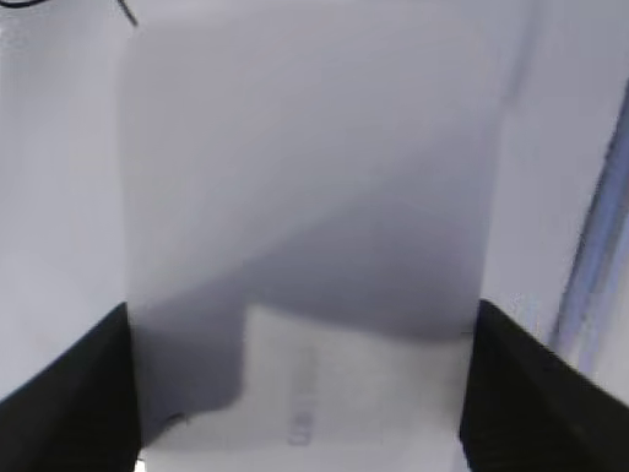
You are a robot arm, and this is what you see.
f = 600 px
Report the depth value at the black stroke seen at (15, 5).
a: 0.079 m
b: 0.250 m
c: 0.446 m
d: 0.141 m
b: 0.250 m
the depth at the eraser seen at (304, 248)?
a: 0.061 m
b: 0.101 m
b: 0.101 m
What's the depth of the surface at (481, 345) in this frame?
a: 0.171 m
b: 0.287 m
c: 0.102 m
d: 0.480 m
c: 0.102 m
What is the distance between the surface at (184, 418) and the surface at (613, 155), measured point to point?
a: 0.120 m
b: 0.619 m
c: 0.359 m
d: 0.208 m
d: 0.208 m
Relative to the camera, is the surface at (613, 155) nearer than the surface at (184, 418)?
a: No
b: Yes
a: No
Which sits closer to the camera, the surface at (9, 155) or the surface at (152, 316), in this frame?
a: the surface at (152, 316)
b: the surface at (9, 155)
a: the surface at (152, 316)
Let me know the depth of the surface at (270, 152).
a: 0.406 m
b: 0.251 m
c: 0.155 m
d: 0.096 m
d: 0.096 m
